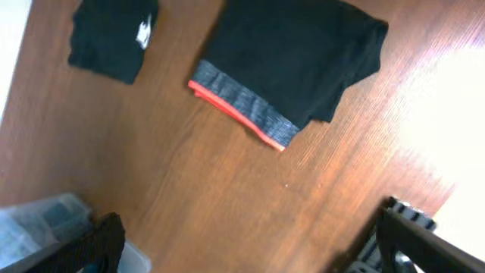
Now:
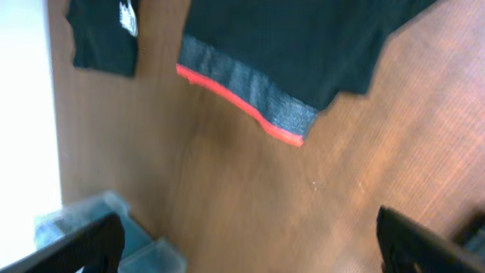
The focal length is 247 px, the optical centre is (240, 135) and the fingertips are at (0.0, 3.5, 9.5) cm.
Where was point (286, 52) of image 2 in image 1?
[283, 87]
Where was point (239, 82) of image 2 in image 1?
[243, 102]
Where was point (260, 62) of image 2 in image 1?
[262, 91]
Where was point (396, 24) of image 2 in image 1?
[351, 82]
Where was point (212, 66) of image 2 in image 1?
[222, 87]
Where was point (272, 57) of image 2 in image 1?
[272, 89]
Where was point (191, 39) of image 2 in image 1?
[207, 64]
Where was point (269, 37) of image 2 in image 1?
[271, 75]
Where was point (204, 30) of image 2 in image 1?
[219, 60]
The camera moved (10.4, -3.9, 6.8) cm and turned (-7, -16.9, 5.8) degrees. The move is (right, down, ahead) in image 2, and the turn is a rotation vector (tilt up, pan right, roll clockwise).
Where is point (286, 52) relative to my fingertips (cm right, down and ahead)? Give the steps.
In image 1: (283, 87)
Lens distortion: small
Corrected for the turn = (283, 87) rotated by (7, 16.9, -5.8) degrees = (360, 39)
Shift in x = 360 - 286 = 74 px
Pixels from centre = 360 - 240 = 120 px
Depth = (focal length * move right - pixels from centre * move ahead) / shift = (247 * 10.4 - 120 * 6.8) / 74 = (2568.8 - 816) / 74 = 1752.8 / 74 = 23.7 cm
Right of the camera = (x - centre x) * depth / focal length = (286 - 240) * 23.7 / 247 = 4.4 cm
Down from the camera = (y - centre y) * depth / focal length = (52 - 135) * 23.7 / 247 = -8.0 cm
From the fingertips = (right, down, depth) - fingertips = (4.4, -8.0, 23.7) - (0.0, 3.5, 9.5) = (4.4, -11.5, 14.2) cm
Between the fingers? no
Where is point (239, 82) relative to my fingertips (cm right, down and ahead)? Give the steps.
In image 1: (243, 102)
Lens distortion: small
Corrected for the turn = (243, 102) rotated by (7, 16.9, -5.8) degrees = (314, 64)
Shift in x = 314 - 239 = 75 px
Pixels from centre = 314 - 240 = 74 px
Depth = (focal length * move right - pixels from centre * move ahead) / shift = (247 * 10.4 - 74 * 6.8) / 75 = (2568.8 - 503.2) / 75 = 2065.6 / 75 = 27.5 cm
Right of the camera = (x - centre x) * depth / focal length = (239 - 240) * 27.5 / 247 = -0.1 cm
Down from the camera = (y - centre y) * depth / focal length = (82 - 135) * 27.5 / 247 = -5.9 cm
From the fingertips = (right, down, depth) - fingertips = (-0.1, -5.9, 27.5) - (0.0, 3.5, 9.5) = (-0.1, -9.4, 18.0) cm
Between the fingers? no
